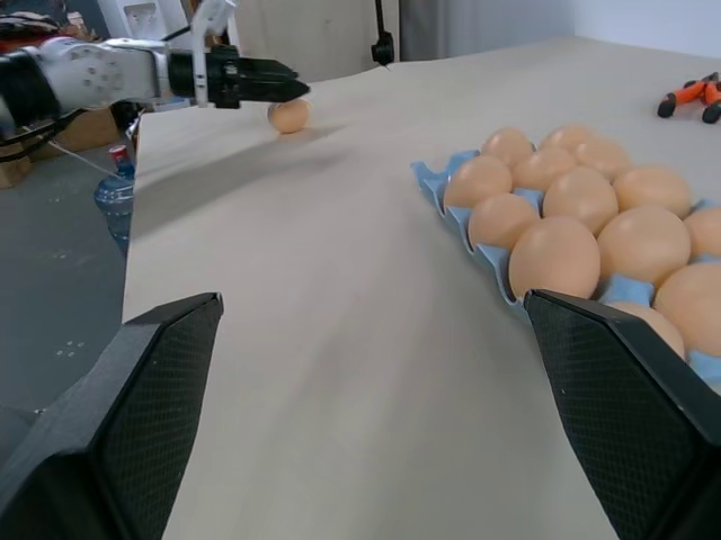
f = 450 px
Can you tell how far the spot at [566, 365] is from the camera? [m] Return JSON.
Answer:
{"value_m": 0.087}
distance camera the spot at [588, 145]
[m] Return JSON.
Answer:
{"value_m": 0.304}
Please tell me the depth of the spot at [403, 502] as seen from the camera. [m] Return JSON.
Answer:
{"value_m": 0.169}
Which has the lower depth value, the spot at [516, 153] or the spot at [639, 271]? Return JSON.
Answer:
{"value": "spot at [639, 271]"}
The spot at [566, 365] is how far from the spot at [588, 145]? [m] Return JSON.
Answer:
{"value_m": 0.267}
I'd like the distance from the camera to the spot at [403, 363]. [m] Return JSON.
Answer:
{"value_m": 0.226}
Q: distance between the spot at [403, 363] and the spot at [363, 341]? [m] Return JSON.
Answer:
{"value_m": 0.027}
